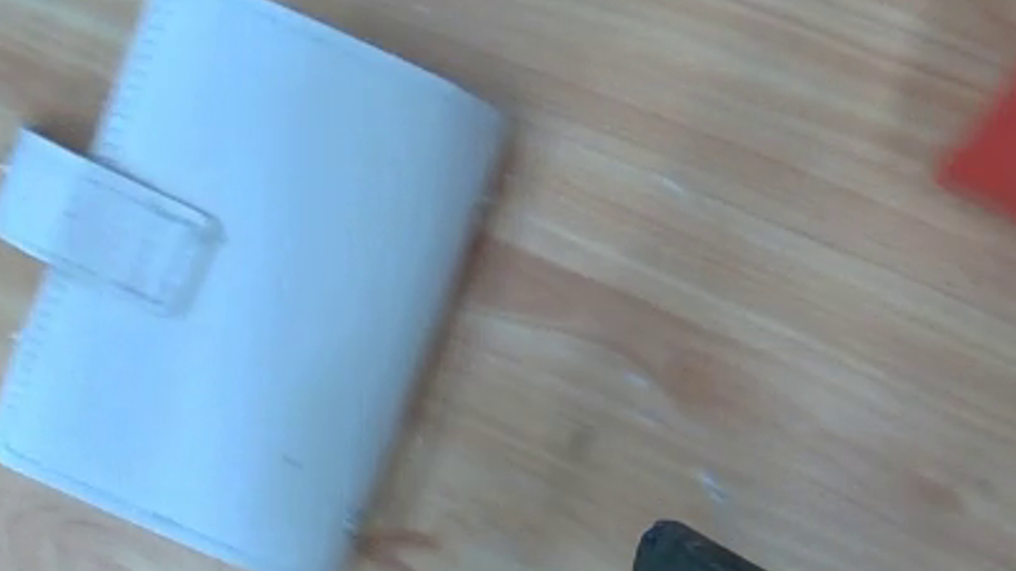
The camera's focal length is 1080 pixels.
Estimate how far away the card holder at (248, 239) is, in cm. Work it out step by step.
Real size ~ 10.3 cm
Opposite edges: (114, 511), (317, 23)
Size in pixels = sqrt((317 - 114)**2 + (511 - 23)**2) = 529 px
Distance = focal length * real size / size in pixels = 1080 * 10.3 / 529 = 21.0 cm
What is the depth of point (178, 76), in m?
0.202
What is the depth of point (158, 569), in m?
0.248
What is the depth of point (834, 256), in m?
0.215
